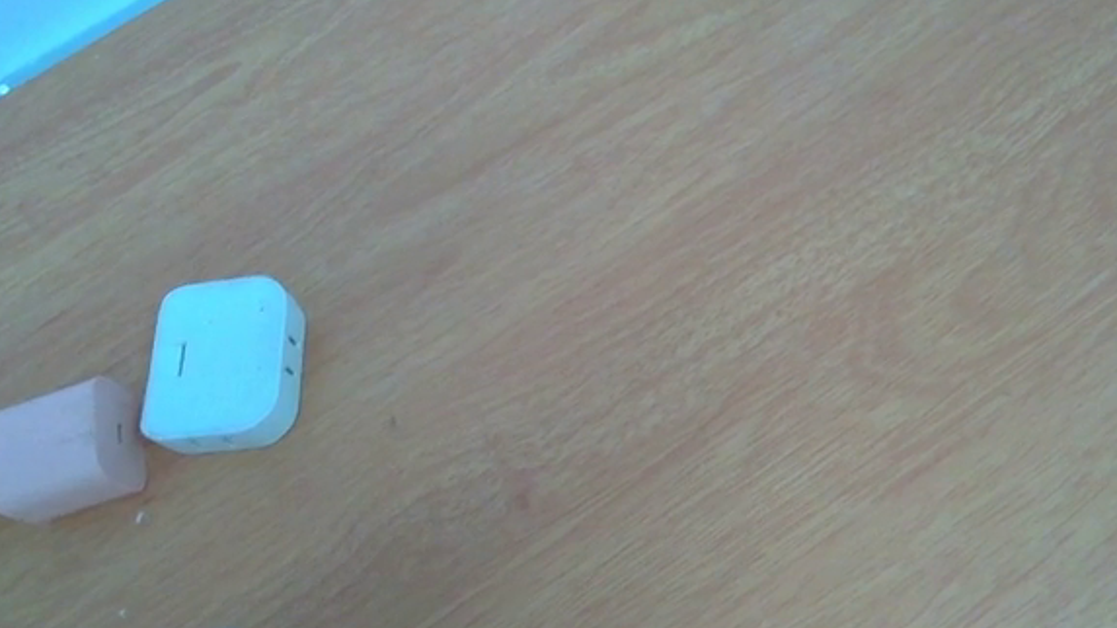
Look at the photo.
Compared to 40 mm, is the white adapter at column 229, row 346 wider? Yes or no?
=> yes
Say the depth of the pink adapter at column 63, row 449.
=> approx. 263 mm
Could you estimate how far the white adapter at column 229, row 346 is from the camera?
=> approx. 280 mm
Measure the straight-line distance from the pink adapter at column 63, row 449 to the white adapter at column 229, row 346.
=> approx. 66 mm
